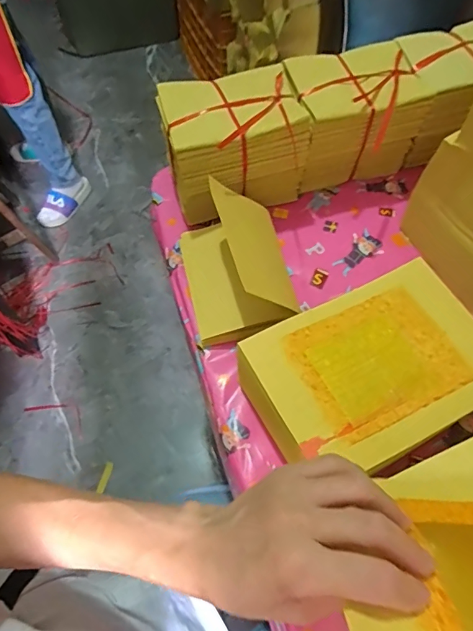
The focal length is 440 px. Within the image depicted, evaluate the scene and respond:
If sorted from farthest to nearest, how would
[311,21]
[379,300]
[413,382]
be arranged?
[311,21]
[379,300]
[413,382]

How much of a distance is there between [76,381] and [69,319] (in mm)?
223

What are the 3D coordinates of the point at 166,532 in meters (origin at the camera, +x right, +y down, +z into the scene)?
(-0.043, 0.135, 0.276)

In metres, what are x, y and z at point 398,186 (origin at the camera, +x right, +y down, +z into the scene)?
(0.238, -0.190, 0.653)

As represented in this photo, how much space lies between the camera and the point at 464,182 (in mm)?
483

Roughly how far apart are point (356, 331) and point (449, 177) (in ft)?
0.685

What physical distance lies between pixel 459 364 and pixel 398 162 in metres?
0.340

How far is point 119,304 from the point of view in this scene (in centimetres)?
144.2

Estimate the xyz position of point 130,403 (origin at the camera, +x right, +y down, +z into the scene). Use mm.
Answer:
(-301, 250, 1264)

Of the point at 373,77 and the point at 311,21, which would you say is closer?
the point at 373,77

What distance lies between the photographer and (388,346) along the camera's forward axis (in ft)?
1.465

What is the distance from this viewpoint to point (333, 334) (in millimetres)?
449

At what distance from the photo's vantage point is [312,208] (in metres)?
0.626

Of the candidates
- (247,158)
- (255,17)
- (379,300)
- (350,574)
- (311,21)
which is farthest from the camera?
(255,17)

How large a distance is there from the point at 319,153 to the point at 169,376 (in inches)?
34.49

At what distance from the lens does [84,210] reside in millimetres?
1595

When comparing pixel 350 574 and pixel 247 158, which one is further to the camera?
pixel 247 158

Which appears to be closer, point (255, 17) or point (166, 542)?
point (166, 542)

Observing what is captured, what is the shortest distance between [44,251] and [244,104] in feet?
3.968

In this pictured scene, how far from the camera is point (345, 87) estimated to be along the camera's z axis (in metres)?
0.536

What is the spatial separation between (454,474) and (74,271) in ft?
4.578

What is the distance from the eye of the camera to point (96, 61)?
1.924 metres

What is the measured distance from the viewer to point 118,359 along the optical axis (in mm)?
1317
